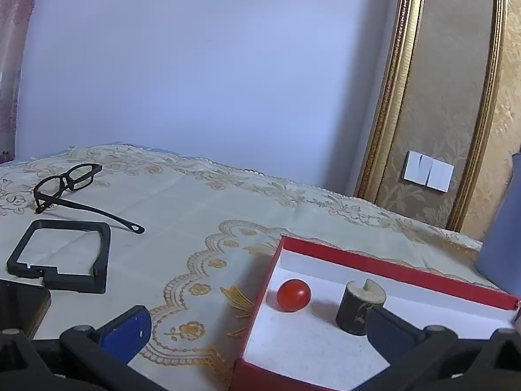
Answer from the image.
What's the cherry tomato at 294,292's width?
2.8 cm
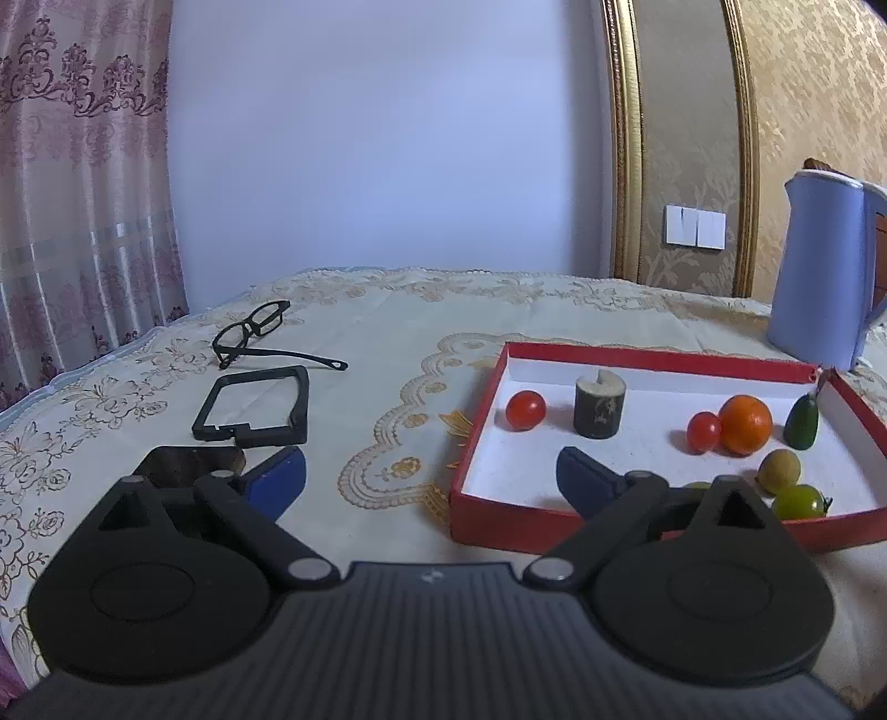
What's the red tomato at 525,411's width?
2.8 cm
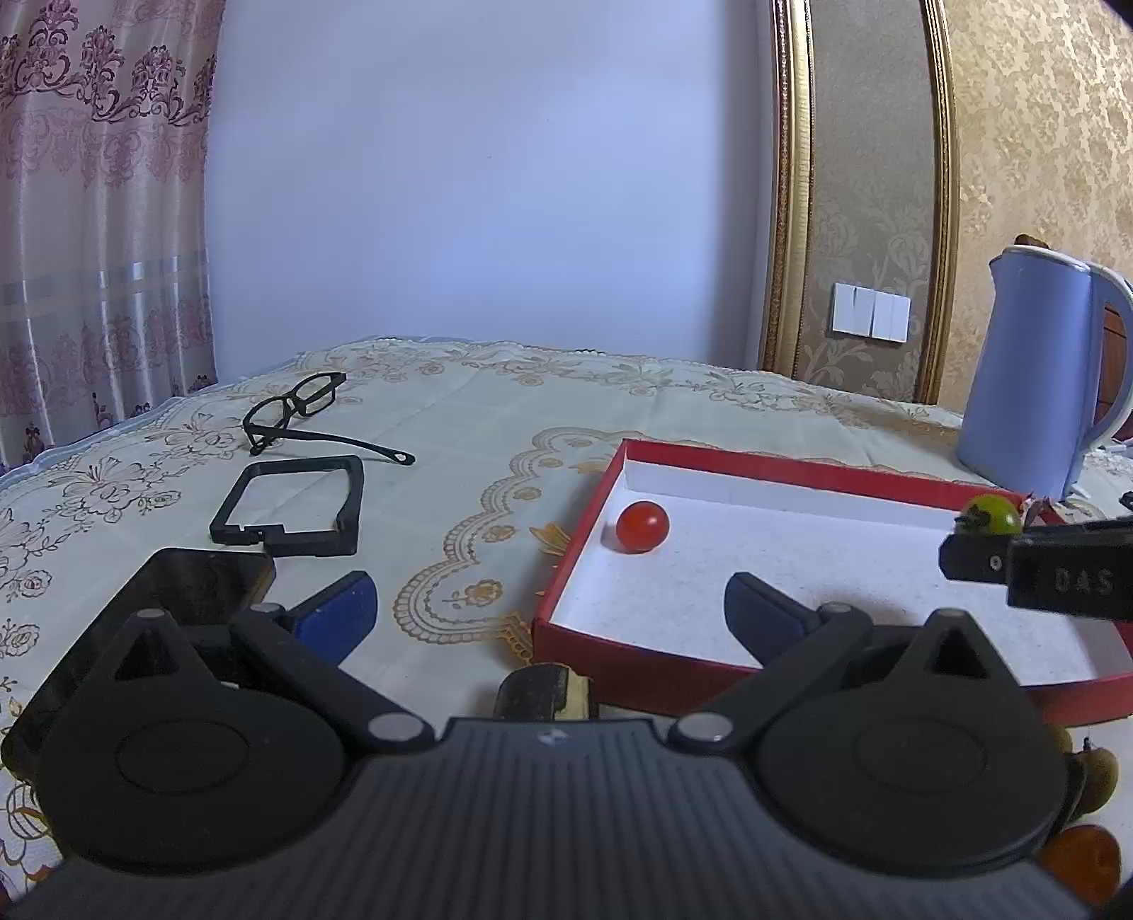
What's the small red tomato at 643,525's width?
2.8 cm
